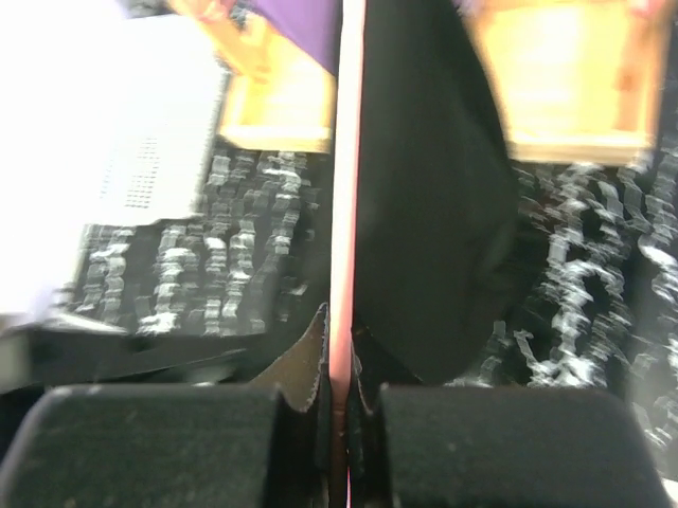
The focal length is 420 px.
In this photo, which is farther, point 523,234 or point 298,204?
point 298,204

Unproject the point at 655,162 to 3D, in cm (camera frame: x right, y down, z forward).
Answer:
(36.4, -11.2, 47.8)

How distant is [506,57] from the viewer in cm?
56.3

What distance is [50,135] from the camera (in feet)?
2.641

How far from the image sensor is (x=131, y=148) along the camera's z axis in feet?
2.625

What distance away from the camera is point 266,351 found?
0.189 m

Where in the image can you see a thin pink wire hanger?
(340,211)

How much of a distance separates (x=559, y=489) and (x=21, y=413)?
16.3 centimetres

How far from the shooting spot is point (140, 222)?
2.421 ft

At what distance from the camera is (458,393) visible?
0.034 meters

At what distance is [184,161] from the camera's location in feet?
2.437

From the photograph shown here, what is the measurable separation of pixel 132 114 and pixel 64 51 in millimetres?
186

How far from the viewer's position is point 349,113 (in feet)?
0.316

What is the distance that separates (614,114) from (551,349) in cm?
29.6

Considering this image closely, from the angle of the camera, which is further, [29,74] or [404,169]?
[29,74]

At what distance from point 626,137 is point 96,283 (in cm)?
85.6

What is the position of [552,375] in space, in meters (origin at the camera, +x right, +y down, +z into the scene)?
(0.241, 0.134, 0.473)

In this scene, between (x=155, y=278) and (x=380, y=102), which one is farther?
(x=155, y=278)
